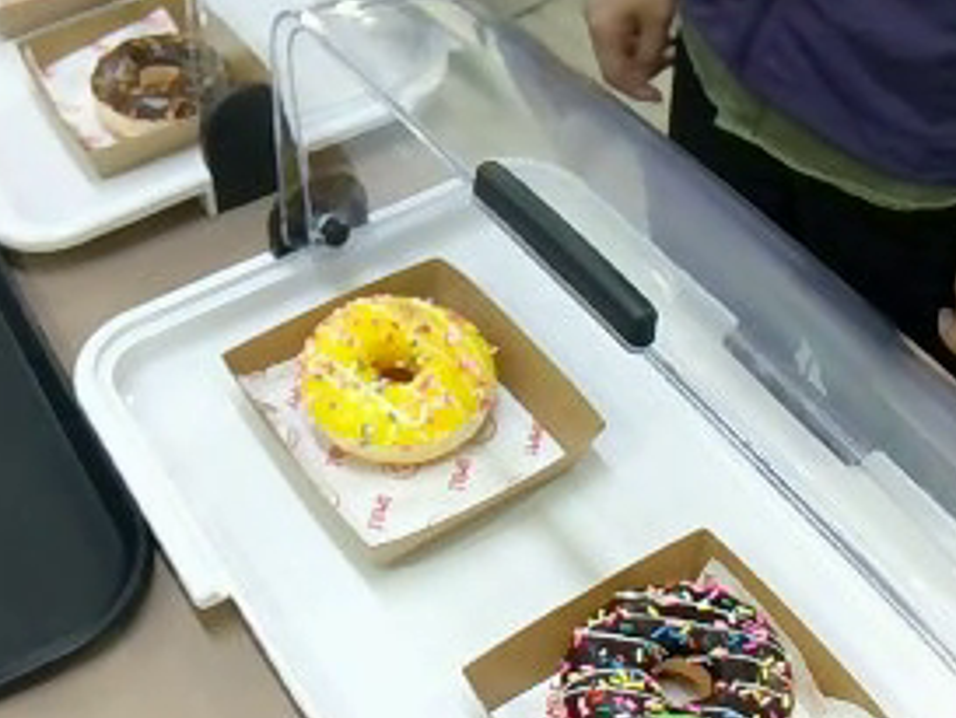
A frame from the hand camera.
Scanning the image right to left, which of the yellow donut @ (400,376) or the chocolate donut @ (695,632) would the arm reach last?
The yellow donut
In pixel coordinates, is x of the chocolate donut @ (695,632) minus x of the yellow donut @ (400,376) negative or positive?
Positive
